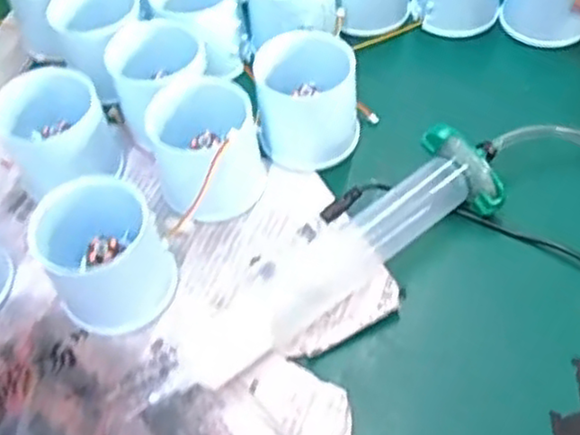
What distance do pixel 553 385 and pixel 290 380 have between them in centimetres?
11.2

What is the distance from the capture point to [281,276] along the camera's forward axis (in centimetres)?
30.6

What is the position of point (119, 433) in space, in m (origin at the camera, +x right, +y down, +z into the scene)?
(-0.071, 0.090, 0.292)

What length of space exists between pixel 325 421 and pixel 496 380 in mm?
76

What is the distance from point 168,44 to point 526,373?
0.246 meters

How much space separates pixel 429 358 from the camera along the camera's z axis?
307mm

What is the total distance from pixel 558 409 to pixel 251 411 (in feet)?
0.420

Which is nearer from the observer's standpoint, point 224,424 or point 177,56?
point 224,424

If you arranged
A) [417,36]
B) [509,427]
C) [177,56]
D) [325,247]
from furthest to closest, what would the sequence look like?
[417,36], [177,56], [325,247], [509,427]

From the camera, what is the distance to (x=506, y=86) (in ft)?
1.335

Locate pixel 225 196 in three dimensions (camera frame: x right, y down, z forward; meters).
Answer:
(-0.033, -0.011, 0.359)

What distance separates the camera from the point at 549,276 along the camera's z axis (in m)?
0.327

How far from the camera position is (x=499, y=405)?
0.958 ft

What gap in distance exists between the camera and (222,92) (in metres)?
0.353

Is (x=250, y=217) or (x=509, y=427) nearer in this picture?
(x=509, y=427)

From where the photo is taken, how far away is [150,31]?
37.5 centimetres

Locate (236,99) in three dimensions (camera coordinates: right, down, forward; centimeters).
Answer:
(-2.7, -5.9, 35.1)

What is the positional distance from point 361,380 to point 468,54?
0.744 feet

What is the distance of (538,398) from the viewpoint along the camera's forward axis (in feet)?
0.959

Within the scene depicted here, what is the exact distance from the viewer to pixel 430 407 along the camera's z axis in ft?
0.959

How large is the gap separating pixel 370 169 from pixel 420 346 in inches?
4.21

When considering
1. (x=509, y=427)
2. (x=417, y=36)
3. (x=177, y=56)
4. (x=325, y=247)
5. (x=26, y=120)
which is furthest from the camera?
(x=417, y=36)
